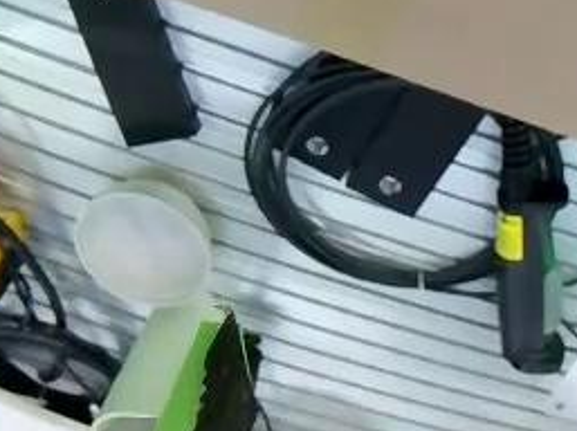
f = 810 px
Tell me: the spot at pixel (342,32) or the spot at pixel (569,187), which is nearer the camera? The closer one is the spot at pixel (342,32).
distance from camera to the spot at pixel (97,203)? Depth: 61.6 centimetres.
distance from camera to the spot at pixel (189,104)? Around 60.2 centimetres.
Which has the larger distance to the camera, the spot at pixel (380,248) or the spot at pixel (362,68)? The spot at pixel (380,248) is more distant.
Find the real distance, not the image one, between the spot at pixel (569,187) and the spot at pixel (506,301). About 10.3 centimetres, straight-line.
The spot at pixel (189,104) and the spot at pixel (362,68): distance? About 13.9 centimetres.
